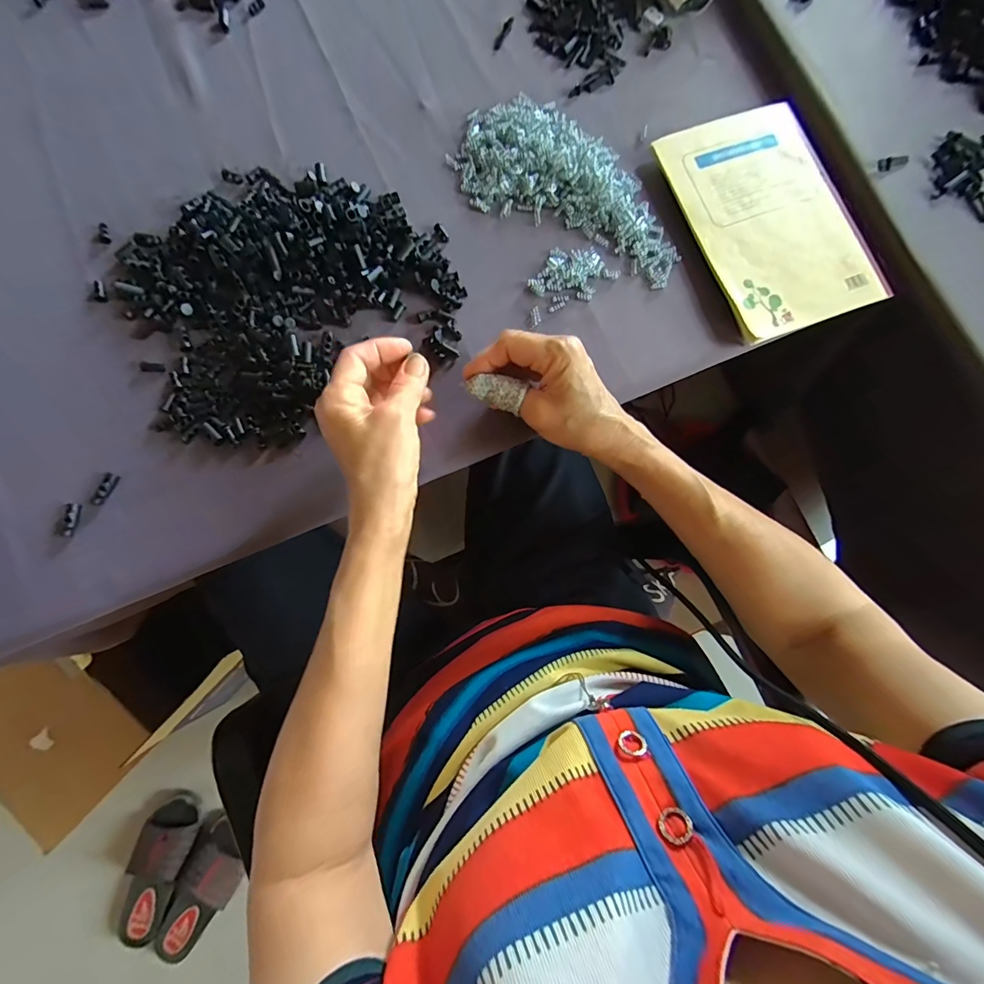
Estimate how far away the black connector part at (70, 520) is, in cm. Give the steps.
Edge pixels: (75, 502), (65, 536)
Actual span ≈ 2.6 cm
Span in the image = sqrt((75 - 65)^2 + (536 - 502)^2) = 35 px
Focal length ≈ 440 px
Depth = focal length * actual span / span in the image = 440 * 2.6 / 35 = 32.7 cm
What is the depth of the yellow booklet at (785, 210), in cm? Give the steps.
Edge pixels: (721, 118), (820, 322)
Actual span ≈ 19.6 cm
Span in the image = sqrt((820 - 721)^2 + (322 - 118)^2) = 227 px
Depth = focal length * actual span / span in the image = 440 * 19.6 / 227 = 38.0 cm
